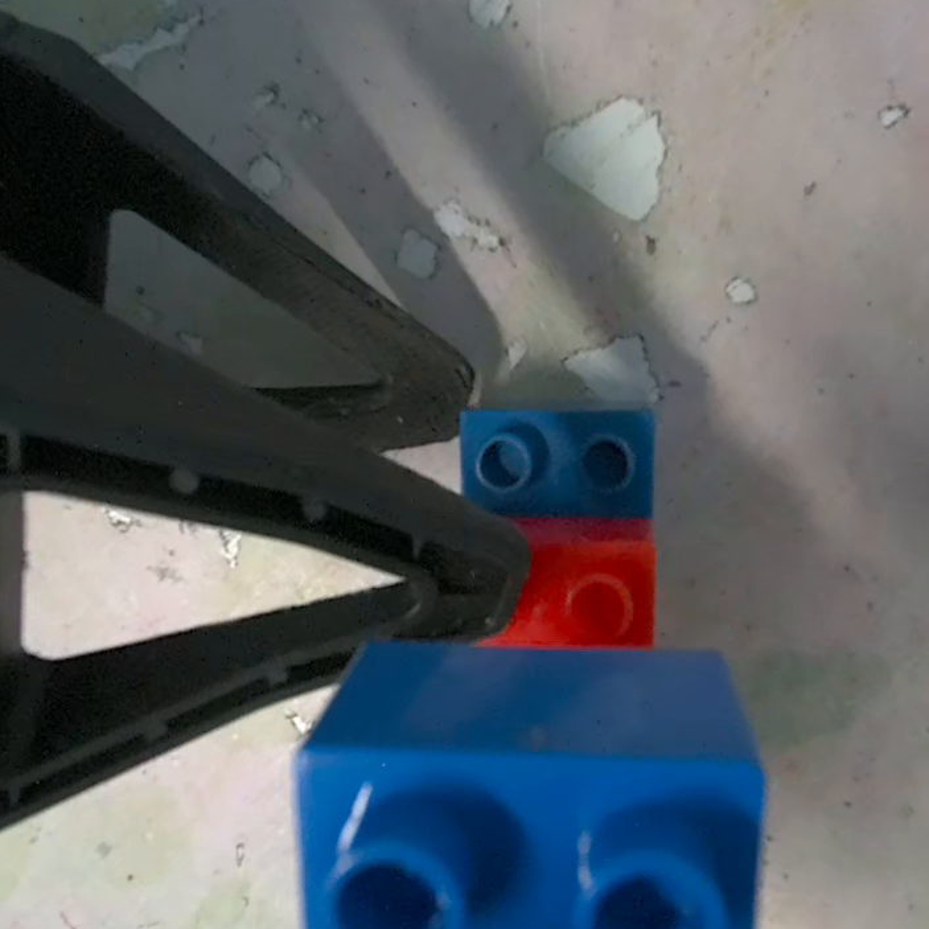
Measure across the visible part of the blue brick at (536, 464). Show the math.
Actual span ≈ 3.0 cm
Opposite edges: (461, 464), (653, 464)
Span in pixels = 653 − 461 = 192 px
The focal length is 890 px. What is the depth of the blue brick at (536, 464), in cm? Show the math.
Distance = focal length × actual span / span in pixels = 890 × 3.0 / 192 = 13.9 cm
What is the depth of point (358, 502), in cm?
10.1
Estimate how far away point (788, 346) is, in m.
0.159
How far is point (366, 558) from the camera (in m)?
0.107
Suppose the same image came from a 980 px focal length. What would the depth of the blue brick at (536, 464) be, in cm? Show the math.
Distance = focal length × actual span / span in pixels = 980 × 3.0 / 192 = 15.3 cm
